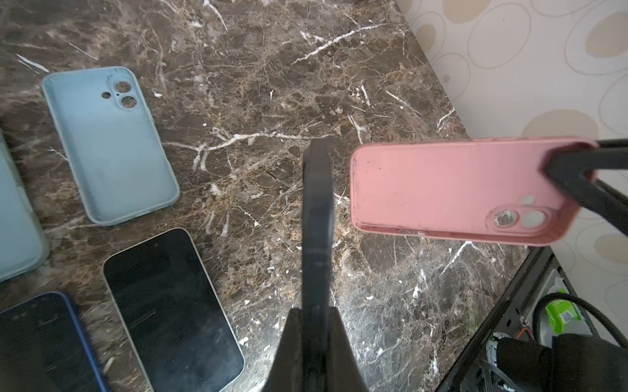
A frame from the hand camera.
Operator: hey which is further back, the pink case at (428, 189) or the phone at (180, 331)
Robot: The phone is farther.
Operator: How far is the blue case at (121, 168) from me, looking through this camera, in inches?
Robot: 8.6 in.
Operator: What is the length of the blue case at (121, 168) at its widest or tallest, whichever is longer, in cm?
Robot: close to 15.5 cm
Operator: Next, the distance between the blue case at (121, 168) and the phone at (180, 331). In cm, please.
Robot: About 15.9 cm.
